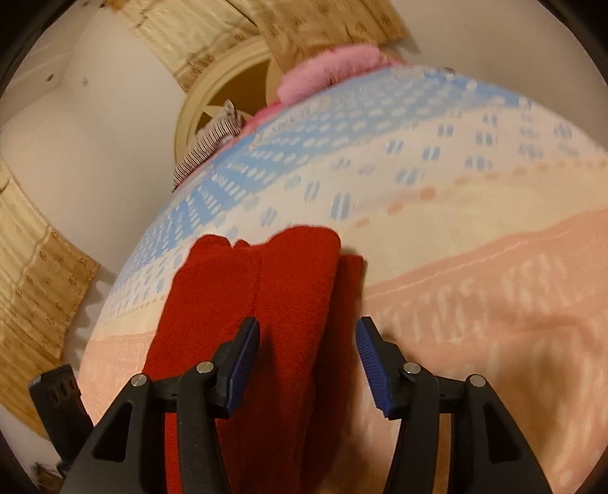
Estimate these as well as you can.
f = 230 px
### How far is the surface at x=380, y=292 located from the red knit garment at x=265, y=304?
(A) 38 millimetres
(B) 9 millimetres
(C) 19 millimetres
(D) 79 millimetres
(D) 79 millimetres

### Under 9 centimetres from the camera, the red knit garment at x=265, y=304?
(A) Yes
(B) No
(B) No

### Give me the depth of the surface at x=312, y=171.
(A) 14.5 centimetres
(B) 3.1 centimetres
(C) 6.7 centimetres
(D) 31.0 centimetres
(D) 31.0 centimetres

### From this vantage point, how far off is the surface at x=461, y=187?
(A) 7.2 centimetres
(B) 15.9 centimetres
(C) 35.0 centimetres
(B) 15.9 centimetres

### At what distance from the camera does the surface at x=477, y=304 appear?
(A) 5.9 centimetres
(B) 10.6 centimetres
(B) 10.6 centimetres

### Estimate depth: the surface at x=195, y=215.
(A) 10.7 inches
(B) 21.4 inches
(B) 21.4 inches

